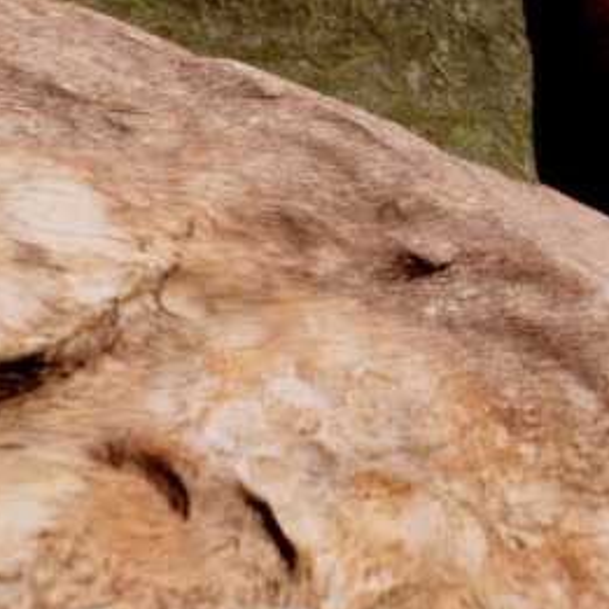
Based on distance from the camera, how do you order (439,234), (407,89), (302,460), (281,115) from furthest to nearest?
(407,89) → (281,115) → (439,234) → (302,460)

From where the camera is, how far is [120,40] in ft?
68.6

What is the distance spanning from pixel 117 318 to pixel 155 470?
307cm

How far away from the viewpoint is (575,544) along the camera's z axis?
1169cm

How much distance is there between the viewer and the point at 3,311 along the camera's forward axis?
14.1 metres

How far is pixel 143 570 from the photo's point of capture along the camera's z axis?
12.3 m

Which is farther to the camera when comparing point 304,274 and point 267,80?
point 267,80

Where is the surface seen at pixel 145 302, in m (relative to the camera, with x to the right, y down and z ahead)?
(-2.82, -0.20, 15.19)

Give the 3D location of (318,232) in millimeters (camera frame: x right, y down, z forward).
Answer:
(354, -1632, 16554)

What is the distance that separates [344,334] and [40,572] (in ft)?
19.2

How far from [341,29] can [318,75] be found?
216 centimetres

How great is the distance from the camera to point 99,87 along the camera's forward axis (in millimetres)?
19003

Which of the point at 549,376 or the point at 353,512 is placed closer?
the point at 353,512

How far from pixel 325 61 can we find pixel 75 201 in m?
9.81

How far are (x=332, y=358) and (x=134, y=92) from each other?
9093 mm

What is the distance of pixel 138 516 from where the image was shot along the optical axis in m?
12.8

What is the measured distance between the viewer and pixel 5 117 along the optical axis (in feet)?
58.4

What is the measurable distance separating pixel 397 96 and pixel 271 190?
24.9 ft

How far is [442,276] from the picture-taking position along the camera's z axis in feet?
51.4

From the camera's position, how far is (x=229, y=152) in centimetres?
1766

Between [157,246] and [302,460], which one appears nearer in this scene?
[302,460]

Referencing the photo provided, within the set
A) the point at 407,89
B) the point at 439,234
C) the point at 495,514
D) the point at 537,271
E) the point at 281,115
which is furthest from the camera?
the point at 407,89

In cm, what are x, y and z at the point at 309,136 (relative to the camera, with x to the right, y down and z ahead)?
(13, -425, 1872)
